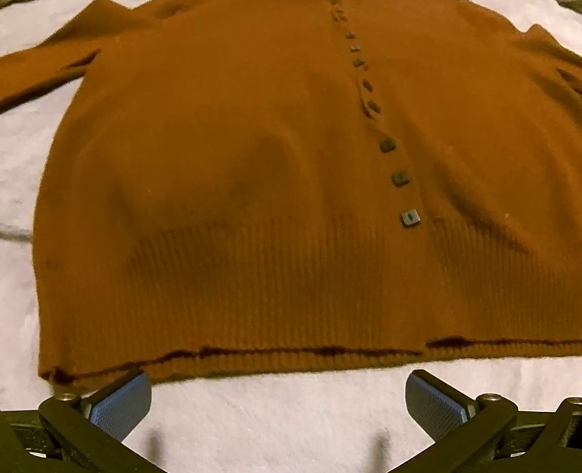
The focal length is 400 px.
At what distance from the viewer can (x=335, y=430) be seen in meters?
0.17

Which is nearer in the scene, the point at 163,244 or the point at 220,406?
the point at 220,406

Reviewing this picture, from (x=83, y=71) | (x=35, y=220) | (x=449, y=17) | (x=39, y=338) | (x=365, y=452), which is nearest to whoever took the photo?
(x=365, y=452)

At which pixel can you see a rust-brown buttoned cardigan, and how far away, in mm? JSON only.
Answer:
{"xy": [276, 181], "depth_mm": 219}

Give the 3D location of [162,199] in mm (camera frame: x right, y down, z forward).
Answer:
(-69, -21, 208)

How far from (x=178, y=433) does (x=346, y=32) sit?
36.5 centimetres

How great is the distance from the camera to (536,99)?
30.9 centimetres

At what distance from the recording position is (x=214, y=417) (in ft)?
0.55

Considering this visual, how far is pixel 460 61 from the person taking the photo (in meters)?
0.34

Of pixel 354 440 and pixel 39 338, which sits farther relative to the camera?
pixel 39 338

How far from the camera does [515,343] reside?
0.628 feet

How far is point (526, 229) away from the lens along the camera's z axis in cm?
21.7

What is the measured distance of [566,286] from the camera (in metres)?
0.20

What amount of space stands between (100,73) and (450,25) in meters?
0.38

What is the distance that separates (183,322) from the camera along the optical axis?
0.18 m

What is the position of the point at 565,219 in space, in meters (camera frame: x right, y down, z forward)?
(0.187, -0.017, 0.225)

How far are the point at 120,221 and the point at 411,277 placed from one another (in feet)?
0.52

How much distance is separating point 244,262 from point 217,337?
0.131 ft
